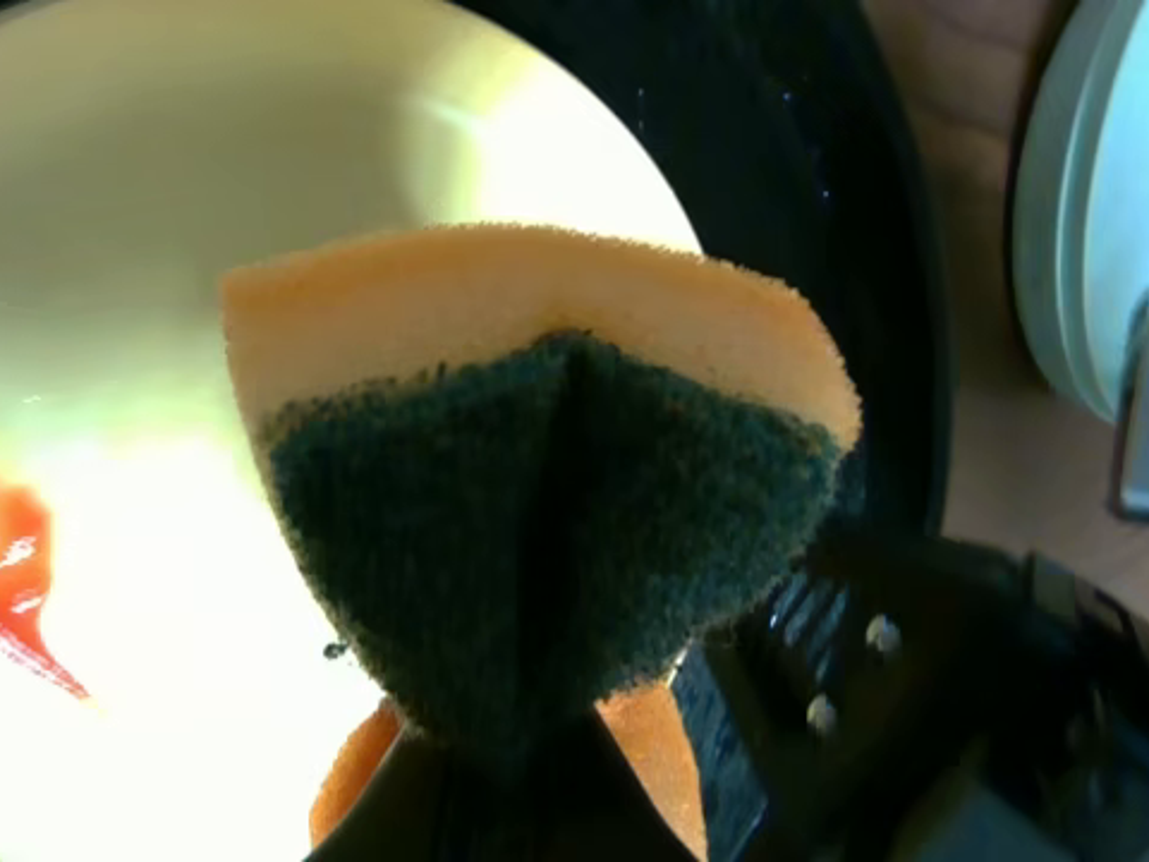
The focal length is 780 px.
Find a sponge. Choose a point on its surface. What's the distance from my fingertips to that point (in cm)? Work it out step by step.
Where the fingertips would meet: pixel (498, 708), depth ≈ 9.5 cm
Sponge: pixel (551, 410), depth ≈ 6.2 cm
Forward = object depth - fingertip depth = 6.2 - 9.5 = -3.3 cm
Right of the fingertips ≈ 0.5 cm
Down from the fingertips ≈ -3.5 cm
Total distance = √(forward² + right² + down²) = √((-3.3)² + 0.5² + (-3.5)²) = 4.8 cm
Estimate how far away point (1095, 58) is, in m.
0.252
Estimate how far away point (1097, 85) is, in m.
0.254
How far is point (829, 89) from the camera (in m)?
0.200
